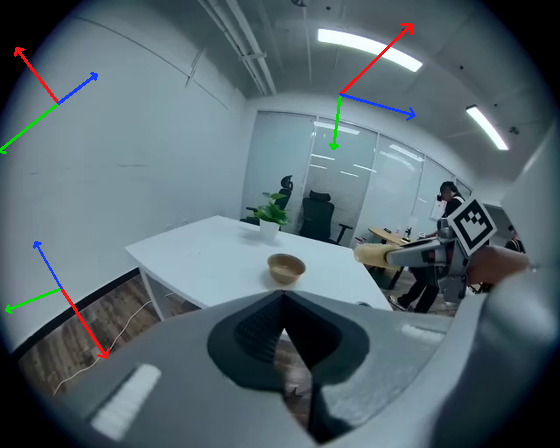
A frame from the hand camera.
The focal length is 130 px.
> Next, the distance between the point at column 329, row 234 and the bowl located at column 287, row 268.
1.63 metres
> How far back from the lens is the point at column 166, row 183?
1.11 metres
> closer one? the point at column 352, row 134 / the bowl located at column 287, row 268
the bowl located at column 287, row 268
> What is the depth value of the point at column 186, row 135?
1.15 metres
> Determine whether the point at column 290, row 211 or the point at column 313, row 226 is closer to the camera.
the point at column 313, row 226
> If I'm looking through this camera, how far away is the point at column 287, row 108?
1.88 metres
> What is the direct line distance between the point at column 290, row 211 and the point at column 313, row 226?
0.59 metres
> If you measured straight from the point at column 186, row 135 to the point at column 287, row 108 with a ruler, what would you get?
1.73 metres
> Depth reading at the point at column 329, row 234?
1.89 metres
